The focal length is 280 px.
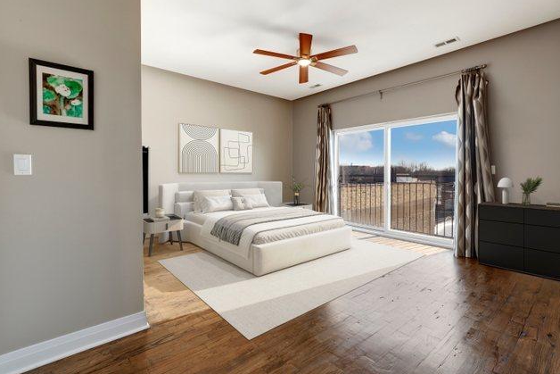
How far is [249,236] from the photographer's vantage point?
3289 millimetres

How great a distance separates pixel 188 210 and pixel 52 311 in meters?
3.16

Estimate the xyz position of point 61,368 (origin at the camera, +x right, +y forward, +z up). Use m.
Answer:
(-1.34, 1.72, -1.11)

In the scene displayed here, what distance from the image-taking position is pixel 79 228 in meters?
1.89

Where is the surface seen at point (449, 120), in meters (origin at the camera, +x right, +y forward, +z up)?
(2.73, 4.48, 1.06)

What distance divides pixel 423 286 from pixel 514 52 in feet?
10.8

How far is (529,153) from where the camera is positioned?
3.58 m

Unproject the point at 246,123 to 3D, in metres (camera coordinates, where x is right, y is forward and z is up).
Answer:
(-0.74, 6.13, 1.39)

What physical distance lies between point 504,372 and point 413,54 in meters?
4.09

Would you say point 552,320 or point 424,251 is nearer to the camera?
point 552,320

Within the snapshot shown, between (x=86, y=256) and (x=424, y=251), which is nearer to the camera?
(x=86, y=256)

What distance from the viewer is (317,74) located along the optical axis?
5.01 meters

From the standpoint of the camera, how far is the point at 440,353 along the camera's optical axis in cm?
185

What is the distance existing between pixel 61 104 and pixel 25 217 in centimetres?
74

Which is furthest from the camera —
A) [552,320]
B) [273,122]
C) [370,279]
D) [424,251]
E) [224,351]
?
[273,122]

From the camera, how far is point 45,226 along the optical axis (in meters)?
1.78

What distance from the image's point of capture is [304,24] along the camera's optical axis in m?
3.35

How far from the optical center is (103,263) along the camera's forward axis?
1.99m

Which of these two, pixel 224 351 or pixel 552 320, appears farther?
pixel 552 320

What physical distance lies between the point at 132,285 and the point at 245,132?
4452mm

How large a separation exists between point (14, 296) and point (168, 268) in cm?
182

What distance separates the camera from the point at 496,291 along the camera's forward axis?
279cm

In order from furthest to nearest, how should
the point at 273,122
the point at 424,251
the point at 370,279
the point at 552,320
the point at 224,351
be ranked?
1. the point at 273,122
2. the point at 424,251
3. the point at 370,279
4. the point at 552,320
5. the point at 224,351
